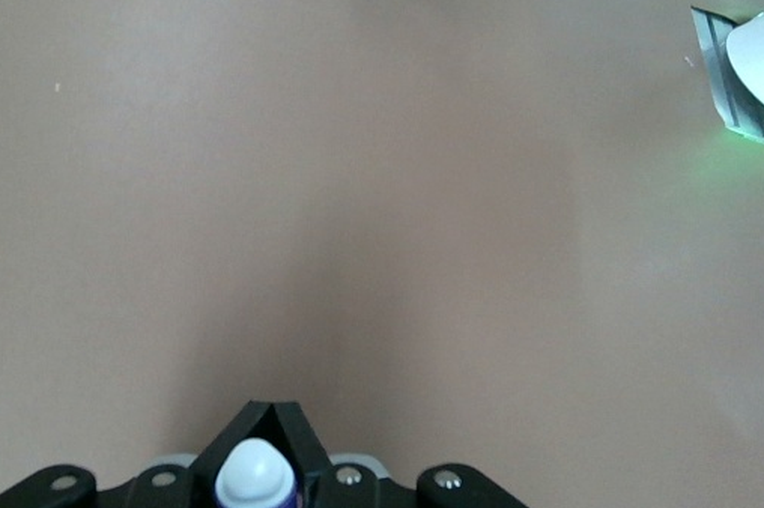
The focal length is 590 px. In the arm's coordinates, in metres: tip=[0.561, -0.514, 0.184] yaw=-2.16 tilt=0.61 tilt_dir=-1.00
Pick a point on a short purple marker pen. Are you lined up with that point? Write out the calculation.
Short purple marker pen: pixel (256, 507)
Where the gripper would land, going straight down: (202, 468)
Error right in the image ≈ -0.012 m, after correcting for the viewing angle (in raw pixels, the point is right of the landing spot)
Error up in the image ≈ -0.019 m
Image right, in the arm's axes = (cos(yaw), sin(yaw)) = (cos(-2.16), sin(-2.16)) = (-0.556, -0.831)
Image up, in the arm's axes = (-sin(yaw), cos(yaw)) = (0.831, -0.556)
Move = error right × image right + error up × image up = -0.012 × (-0.556, -0.831) + (-0.019) × (0.831, -0.556) = (-0.009, 0.021) m
Goal = tip + move = (0.561, -0.514) + (-0.009, 0.021) = (0.552, -0.493) m
Length of the move = √((-0.009)² + 0.021²) = 0.023 m
Lined up (within 0.02 m)? 0.023 ≥ 0.02, so no
